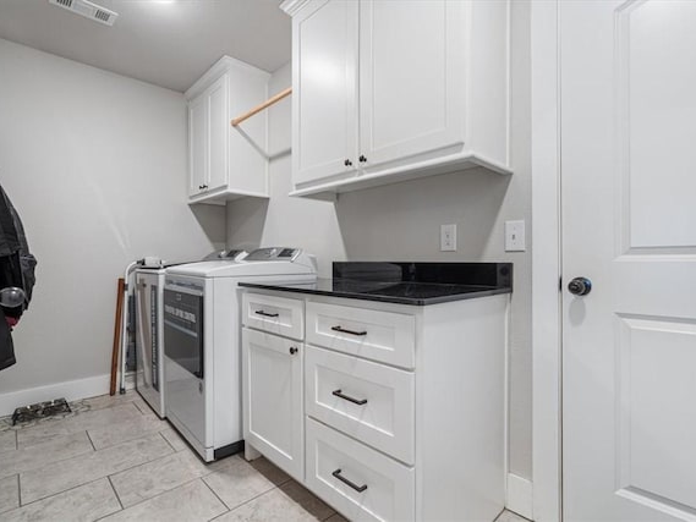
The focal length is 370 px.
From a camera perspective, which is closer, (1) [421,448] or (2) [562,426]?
(1) [421,448]

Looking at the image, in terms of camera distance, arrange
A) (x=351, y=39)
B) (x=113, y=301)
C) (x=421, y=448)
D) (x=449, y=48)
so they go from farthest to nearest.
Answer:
1. (x=113, y=301)
2. (x=351, y=39)
3. (x=449, y=48)
4. (x=421, y=448)

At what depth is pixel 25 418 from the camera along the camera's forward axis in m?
2.35

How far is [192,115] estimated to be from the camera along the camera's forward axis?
3.12 meters

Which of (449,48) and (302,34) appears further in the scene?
(302,34)

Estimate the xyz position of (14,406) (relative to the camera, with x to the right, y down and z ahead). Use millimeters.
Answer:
(-2187, 953, 2449)

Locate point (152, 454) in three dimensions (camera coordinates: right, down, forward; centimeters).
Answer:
(-102, 100, 194)

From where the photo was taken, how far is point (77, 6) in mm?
2064

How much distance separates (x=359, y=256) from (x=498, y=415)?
1.09m

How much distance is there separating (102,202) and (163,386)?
1.50 meters

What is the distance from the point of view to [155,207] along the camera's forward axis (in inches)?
121

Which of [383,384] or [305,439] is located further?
[305,439]

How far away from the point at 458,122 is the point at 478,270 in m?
0.61

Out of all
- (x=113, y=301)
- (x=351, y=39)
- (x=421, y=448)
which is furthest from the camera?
(x=113, y=301)

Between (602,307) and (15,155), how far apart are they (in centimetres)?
340

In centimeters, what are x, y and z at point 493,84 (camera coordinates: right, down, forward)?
(55, -66, 141)

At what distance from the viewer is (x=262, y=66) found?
2766 millimetres

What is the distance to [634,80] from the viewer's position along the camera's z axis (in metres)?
1.21

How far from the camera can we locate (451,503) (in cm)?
120

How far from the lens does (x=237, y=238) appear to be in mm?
3313

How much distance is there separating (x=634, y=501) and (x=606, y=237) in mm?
868

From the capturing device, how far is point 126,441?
2068mm

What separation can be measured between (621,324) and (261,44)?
252 cm
